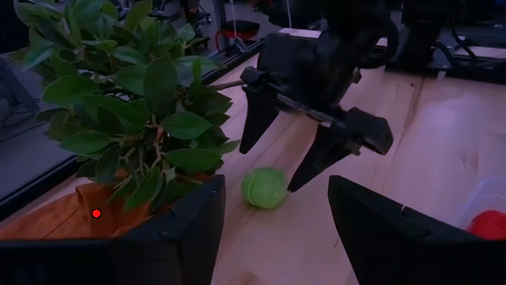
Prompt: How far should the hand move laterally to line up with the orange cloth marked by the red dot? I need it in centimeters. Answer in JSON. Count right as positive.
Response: {"right_cm": -18.5}

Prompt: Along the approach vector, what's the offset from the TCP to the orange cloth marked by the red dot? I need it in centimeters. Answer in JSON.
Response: {"result_cm": 14.0}

